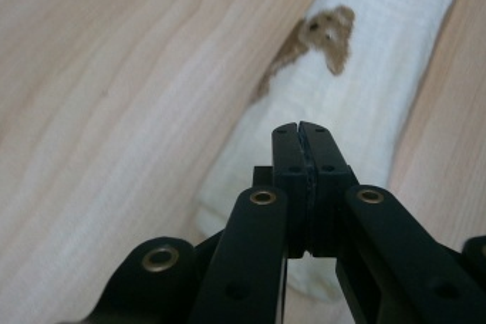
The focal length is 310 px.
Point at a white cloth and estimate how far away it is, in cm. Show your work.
Position in the image: (358, 101)
Edge pixels: (276, 76), (395, 146)
Size in the image = sqrt((395 - 276)**2 + (146 - 76)**2) = 138 px
Actual size ~ 7.3 cm
Distance = focal length * actual size / size in the image = 310 * 7.3 / 138 = 16.4 cm
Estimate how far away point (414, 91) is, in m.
0.174
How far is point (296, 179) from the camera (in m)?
0.083
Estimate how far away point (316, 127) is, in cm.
11.8
